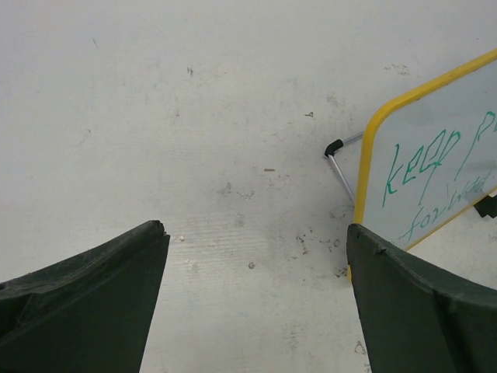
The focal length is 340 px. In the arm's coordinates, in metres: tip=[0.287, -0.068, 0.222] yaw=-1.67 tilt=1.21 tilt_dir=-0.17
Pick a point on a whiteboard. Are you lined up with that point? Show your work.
Whiteboard: at (453, 136)
Going straight down, the gripper lands at: (223, 271)
Error right in the image ≈ 0.168 m
Error up in the image ≈ 0.097 m
Image right, in the arm's axes = (cos(yaw), sin(yaw)) = (cos(-1.67), sin(-1.67)) = (-0.099, -0.995)
Image up, in the arm's axes = (-sin(yaw), cos(yaw)) = (0.995, -0.099)
Move = error right * image right + error up * image up = 0.168 * (-0.099, -0.995) + 0.097 * (0.995, -0.099) = (0.080, -0.177) m
New position = tip + move = (0.287, -0.068) + (0.080, -0.177) = (0.367, -0.245) m
Distance to move = sqrt(0.080^2 + (-0.177)^2) = 0.194 m
Lined up (within 0.02 m)? 0.194 >= 0.02, so no
